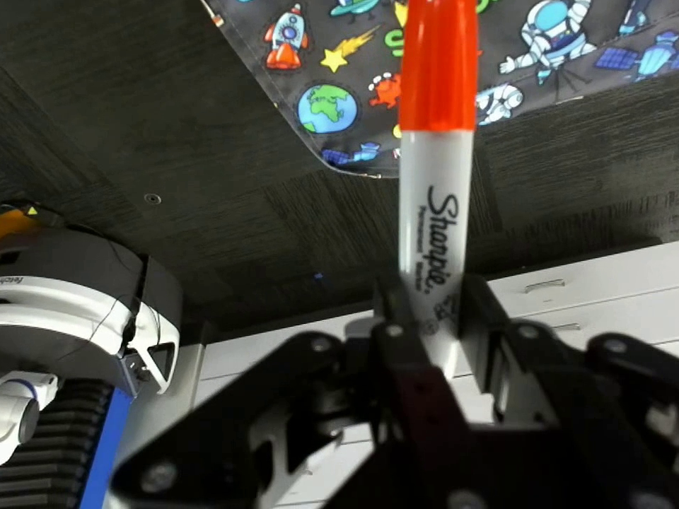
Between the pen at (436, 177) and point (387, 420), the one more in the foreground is point (387, 420).
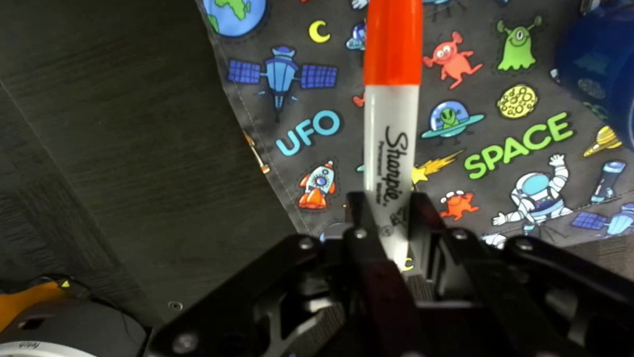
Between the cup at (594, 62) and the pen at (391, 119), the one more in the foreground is the pen.
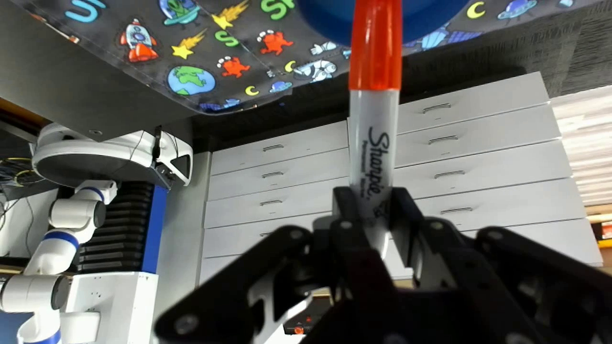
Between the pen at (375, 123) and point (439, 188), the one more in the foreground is the pen at (375, 123).
